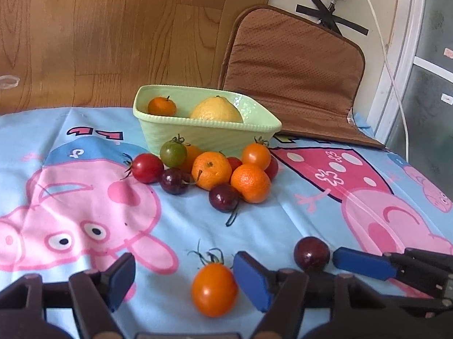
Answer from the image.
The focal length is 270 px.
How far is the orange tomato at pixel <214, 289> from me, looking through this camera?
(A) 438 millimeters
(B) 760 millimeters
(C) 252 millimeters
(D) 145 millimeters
D
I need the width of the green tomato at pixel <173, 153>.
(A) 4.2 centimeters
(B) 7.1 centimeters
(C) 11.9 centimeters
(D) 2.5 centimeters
D
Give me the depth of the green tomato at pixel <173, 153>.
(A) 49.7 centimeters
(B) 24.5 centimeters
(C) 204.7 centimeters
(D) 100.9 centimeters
B
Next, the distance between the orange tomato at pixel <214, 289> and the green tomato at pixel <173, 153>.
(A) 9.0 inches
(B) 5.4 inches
B
